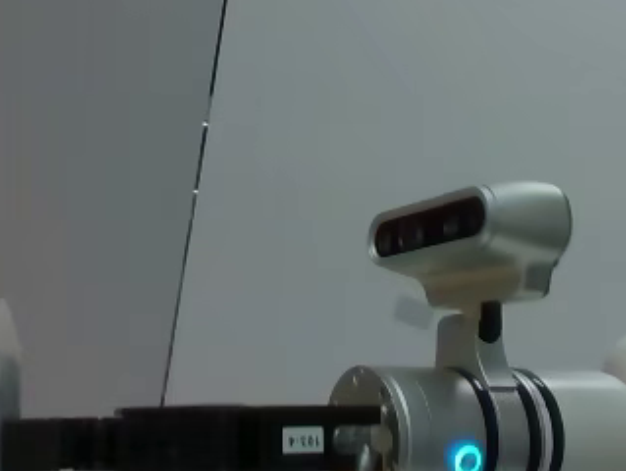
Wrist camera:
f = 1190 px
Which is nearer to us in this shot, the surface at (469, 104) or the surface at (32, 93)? The surface at (32, 93)
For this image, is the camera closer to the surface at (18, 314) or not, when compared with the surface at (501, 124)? Yes
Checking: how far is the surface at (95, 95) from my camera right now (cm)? Approximately 83.8 cm
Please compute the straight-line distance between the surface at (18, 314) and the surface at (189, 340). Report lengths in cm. Approximately 21.3 cm
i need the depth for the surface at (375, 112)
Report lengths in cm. Approximately 94.7 cm
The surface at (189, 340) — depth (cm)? Approximately 97.4 cm
